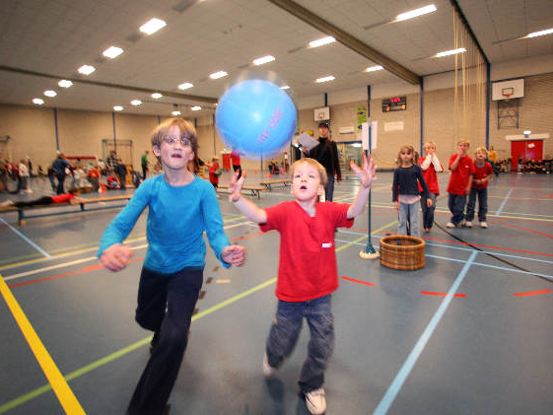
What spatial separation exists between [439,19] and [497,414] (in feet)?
50.3

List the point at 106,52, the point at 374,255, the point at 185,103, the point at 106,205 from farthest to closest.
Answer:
the point at 185,103
the point at 106,52
the point at 106,205
the point at 374,255

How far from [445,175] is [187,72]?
56.1ft

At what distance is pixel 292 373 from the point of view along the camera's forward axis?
2.29m

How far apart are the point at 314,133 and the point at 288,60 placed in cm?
1123

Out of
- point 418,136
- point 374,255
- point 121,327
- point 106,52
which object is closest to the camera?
point 121,327

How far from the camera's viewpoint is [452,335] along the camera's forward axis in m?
2.65

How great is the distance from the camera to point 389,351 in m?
2.47

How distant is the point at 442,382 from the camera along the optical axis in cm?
210

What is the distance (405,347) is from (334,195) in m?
9.52

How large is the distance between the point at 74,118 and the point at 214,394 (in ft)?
114

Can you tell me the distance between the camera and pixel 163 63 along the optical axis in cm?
1815

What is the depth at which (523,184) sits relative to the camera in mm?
13375

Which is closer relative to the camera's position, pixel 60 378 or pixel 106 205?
pixel 60 378

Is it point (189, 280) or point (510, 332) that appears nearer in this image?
point (189, 280)

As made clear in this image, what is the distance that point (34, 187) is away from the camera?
64.0 ft

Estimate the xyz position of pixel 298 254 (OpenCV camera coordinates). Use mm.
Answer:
(137, 296, 1980)

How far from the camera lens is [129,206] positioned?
195 centimetres

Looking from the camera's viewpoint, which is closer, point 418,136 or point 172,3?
point 172,3

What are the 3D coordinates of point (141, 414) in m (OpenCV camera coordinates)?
(-0.70, 1.08, 1.68)

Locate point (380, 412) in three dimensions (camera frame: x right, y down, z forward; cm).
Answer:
(62, 123, 188)

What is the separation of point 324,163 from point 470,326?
3.96 metres

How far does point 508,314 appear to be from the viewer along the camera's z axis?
2.94 metres
